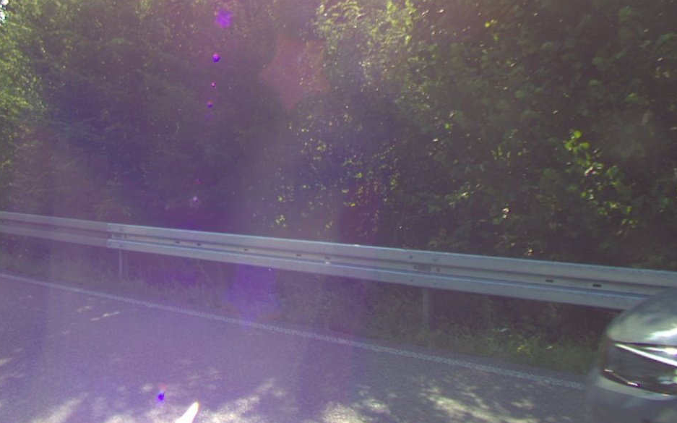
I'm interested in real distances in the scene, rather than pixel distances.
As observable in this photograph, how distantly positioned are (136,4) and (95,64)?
128 cm

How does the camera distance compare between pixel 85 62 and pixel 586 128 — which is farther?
pixel 85 62

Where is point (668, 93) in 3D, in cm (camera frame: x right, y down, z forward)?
(258, -94, 637)

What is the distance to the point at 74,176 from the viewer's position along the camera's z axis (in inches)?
387

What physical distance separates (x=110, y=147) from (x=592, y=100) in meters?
6.18

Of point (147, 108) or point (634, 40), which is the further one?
point (147, 108)

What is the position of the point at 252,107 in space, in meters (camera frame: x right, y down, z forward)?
(-1.20, -1.40, 9.95)

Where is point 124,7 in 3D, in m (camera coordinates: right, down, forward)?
(-3.09, -2.88, 9.96)

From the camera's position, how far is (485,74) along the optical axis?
24.4 feet

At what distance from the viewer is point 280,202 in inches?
458

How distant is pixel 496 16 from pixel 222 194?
4299 mm

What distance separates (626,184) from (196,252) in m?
4.14

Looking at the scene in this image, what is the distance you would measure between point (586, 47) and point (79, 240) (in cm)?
609

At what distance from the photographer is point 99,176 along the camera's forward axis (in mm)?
9959

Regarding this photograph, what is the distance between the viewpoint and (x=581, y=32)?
21.6 feet

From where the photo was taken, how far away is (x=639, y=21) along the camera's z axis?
633cm

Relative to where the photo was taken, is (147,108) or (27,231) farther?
(147,108)

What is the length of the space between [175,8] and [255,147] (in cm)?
238

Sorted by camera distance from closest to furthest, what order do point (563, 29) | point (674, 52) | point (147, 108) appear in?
point (674, 52), point (563, 29), point (147, 108)

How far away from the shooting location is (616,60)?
20.6ft

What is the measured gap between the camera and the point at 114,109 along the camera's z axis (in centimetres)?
1024

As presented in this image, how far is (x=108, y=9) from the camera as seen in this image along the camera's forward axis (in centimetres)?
917

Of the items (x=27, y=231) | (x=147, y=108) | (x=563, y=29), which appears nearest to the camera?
(x=563, y=29)
